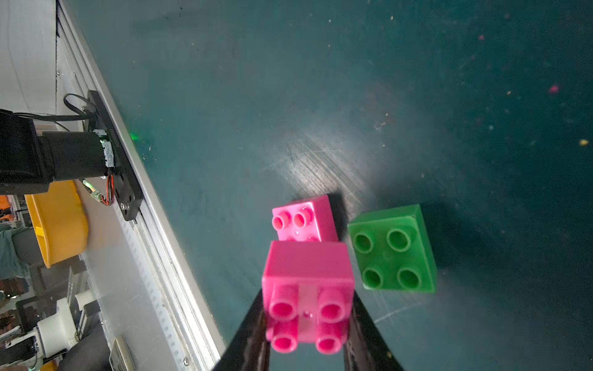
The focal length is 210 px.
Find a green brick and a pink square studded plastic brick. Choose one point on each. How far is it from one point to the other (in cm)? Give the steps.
Green brick: at (388, 233), depth ~ 9.2 cm
Pink square studded plastic brick: at (303, 219), depth ~ 12.1 cm
Gap in the image plane ~ 3.7 cm
Depth gap = 12.1 - 9.2 = 2.9 cm
Distance = sqrt(gap in the image plane**2 + depth gap**2) = sqrt(3.7**2 + 2.9**2) = 4.7 cm
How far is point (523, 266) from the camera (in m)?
0.09
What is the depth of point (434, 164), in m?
0.10
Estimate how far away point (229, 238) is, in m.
0.19
